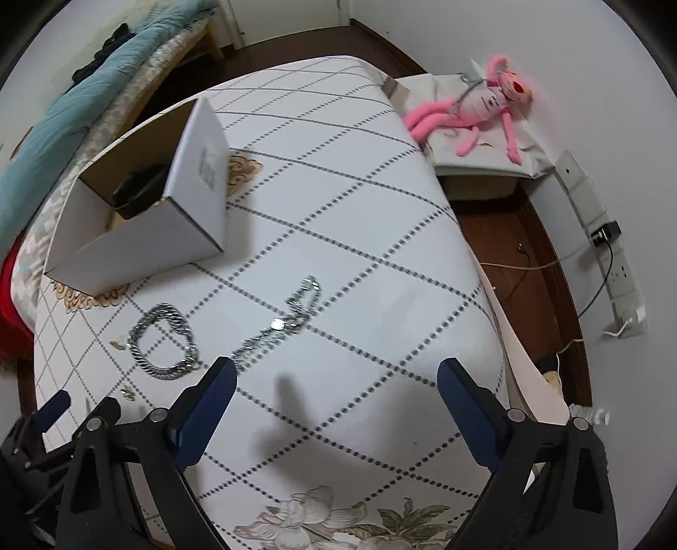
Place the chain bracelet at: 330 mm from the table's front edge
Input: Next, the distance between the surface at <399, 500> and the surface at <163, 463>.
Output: about 14 cm
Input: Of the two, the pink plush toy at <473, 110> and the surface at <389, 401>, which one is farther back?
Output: the pink plush toy at <473, 110>
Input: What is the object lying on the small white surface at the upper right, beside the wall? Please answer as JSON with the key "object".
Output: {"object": "pink plush toy"}
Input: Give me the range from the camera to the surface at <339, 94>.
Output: about 23 cm
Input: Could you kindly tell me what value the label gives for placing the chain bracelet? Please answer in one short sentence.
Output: The label gives a value of 330 mm.
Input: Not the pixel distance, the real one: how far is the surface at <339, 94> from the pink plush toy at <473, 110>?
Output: about 50 cm
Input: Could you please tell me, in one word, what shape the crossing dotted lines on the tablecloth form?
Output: Diamonds
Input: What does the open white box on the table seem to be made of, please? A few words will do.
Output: Thin cardboard
